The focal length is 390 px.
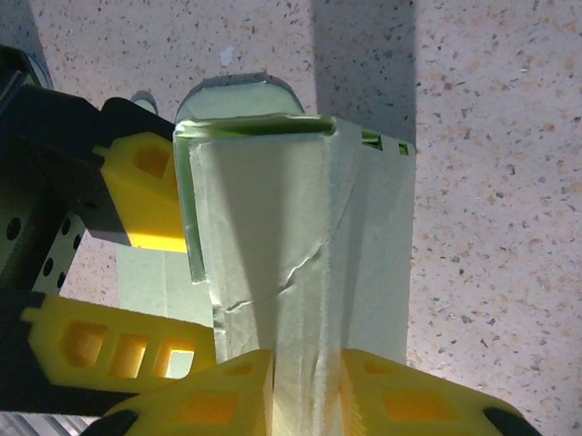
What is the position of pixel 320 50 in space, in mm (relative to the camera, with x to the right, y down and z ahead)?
(13, -77, 178)

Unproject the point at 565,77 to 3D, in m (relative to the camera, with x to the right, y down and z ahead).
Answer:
(0.100, -0.051, 0.139)

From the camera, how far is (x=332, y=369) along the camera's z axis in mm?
90

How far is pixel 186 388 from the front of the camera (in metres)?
0.071

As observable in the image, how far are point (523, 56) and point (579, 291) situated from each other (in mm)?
92

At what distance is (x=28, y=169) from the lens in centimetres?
11.2

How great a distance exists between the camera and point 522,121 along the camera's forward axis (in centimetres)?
14.6

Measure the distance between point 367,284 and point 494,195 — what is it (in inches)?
3.18

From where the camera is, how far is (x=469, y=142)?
0.508 ft

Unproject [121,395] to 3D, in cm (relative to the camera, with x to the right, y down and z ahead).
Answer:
(-4.0, 4.2, 9.2)

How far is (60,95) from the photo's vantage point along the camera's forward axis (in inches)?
4.45

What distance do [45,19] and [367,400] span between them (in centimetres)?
30.3

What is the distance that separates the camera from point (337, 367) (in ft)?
0.300

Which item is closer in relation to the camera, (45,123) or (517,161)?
(45,123)

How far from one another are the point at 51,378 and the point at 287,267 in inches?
2.33

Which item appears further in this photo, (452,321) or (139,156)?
(452,321)

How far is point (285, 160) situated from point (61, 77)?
0.242 meters

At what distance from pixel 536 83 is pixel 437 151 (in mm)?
42

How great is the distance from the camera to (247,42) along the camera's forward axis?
7.62 inches

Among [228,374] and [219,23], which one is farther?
[219,23]

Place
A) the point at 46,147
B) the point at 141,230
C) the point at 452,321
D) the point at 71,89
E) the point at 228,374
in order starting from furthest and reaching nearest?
the point at 71,89, the point at 452,321, the point at 141,230, the point at 46,147, the point at 228,374

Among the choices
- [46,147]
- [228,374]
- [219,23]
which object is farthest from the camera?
[219,23]

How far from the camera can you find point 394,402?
69 mm
